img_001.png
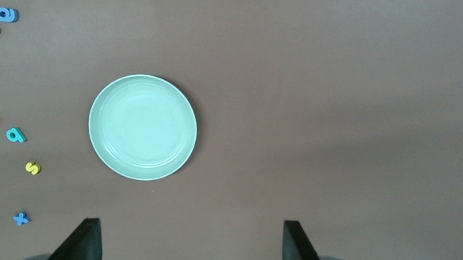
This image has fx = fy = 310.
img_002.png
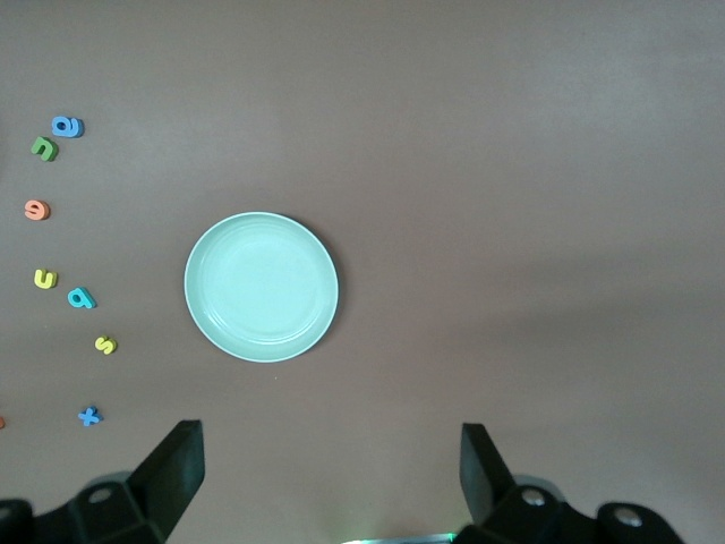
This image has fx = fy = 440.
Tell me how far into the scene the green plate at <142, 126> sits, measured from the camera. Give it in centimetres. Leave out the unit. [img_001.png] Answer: 58.2
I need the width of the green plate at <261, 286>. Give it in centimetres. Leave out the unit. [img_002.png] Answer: 20.0
